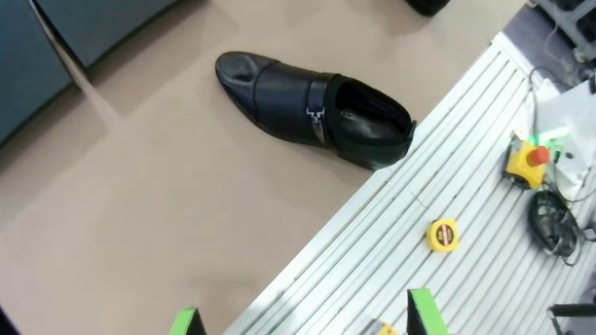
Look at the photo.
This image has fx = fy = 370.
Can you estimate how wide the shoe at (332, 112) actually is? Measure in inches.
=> 3.6 inches
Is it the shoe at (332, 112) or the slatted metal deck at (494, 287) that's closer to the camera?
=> The shoe
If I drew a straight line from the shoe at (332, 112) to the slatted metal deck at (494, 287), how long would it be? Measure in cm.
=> 51.7 centimetres
